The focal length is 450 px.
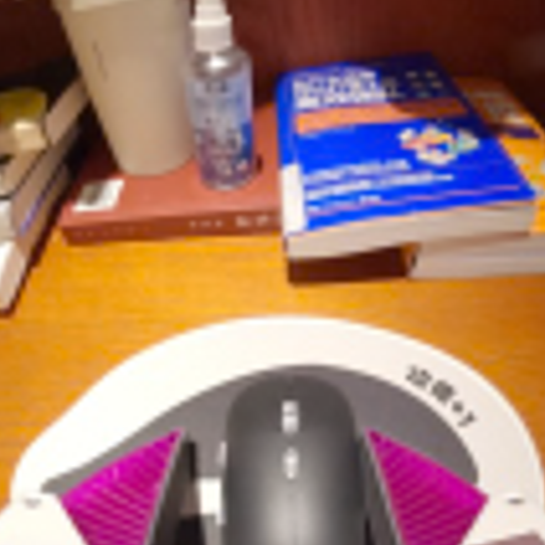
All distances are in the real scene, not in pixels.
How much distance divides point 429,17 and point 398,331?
28.4 cm

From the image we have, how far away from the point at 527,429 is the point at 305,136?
9.08 inches

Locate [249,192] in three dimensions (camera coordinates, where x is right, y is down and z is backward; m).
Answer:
(-0.015, -0.053, -0.297)

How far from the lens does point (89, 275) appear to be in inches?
11.37

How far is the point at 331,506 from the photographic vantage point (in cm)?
15.9

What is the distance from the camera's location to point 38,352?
0.812 feet

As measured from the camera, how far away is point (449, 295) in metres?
0.260

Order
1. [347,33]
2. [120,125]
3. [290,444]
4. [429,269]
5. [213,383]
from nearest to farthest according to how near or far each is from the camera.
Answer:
[290,444] → [213,383] → [429,269] → [120,125] → [347,33]

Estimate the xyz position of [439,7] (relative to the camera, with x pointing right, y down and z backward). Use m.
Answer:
(0.149, -0.234, -0.329)

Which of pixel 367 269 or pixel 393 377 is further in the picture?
pixel 367 269

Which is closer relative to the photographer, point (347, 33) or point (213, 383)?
point (213, 383)

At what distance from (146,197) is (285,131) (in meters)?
0.109

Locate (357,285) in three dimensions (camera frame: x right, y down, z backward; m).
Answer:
(0.052, 0.008, -0.271)

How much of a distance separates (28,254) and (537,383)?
33.8cm

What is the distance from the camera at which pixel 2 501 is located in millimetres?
183

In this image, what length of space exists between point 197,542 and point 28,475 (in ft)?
0.320

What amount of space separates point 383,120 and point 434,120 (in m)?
0.037

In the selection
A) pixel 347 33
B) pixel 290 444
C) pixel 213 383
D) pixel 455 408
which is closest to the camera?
pixel 290 444

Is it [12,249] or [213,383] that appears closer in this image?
[213,383]

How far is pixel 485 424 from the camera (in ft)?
0.654

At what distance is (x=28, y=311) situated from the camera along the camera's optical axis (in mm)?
269

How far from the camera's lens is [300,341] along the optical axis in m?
0.244

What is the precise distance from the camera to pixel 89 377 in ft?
0.772
